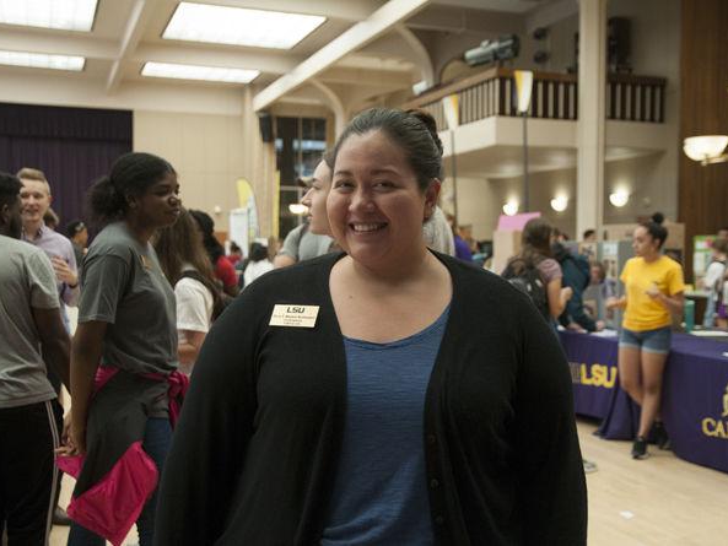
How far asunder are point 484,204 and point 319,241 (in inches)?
569

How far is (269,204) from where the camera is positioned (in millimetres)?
18179

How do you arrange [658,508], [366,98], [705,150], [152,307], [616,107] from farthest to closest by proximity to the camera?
[366,98] > [616,107] > [705,150] > [658,508] > [152,307]

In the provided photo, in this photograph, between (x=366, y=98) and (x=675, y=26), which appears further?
(x=366, y=98)

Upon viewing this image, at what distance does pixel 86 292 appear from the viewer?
211cm

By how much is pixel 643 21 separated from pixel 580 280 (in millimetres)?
8363

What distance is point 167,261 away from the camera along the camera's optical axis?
2.81m

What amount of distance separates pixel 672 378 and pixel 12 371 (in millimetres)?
4031

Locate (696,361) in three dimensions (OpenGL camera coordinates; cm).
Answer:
(208, -55, -469)

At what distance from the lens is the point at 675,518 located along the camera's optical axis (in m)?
3.87

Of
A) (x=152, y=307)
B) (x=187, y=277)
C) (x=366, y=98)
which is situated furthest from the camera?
(x=366, y=98)

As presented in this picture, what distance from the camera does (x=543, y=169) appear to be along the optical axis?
15151mm

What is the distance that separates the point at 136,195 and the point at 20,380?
0.67m

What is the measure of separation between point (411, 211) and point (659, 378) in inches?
164

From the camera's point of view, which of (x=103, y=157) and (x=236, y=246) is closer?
(x=236, y=246)

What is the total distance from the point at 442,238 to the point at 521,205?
1455 cm

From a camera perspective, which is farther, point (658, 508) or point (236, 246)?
point (236, 246)

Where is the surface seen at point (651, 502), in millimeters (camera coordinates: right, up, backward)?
(1569, -1254, -4111)

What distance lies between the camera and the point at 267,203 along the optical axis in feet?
59.7

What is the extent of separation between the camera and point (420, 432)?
1.15 m

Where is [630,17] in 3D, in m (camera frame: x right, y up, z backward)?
(4.45, 4.27, -12.59)

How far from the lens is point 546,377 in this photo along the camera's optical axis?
1252mm

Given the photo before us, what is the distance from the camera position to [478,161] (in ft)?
42.8
